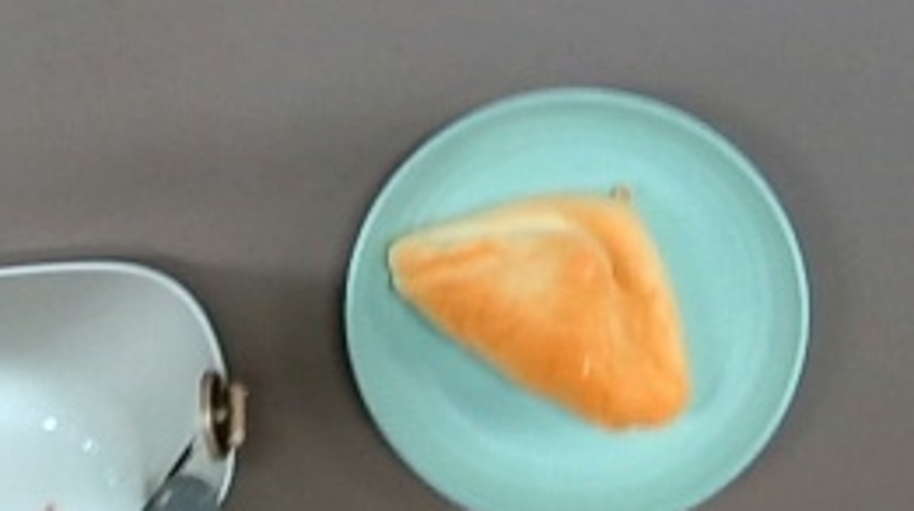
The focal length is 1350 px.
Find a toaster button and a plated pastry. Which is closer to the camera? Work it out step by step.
Toaster button: pixel (180, 498), depth ≈ 48.4 cm
Plated pastry: pixel (555, 309), depth ≈ 56.1 cm
Compare the depths: 48.4 < 56.1
Answer: toaster button
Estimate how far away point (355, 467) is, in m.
0.630
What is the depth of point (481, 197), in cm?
59.5
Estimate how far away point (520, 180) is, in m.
0.592
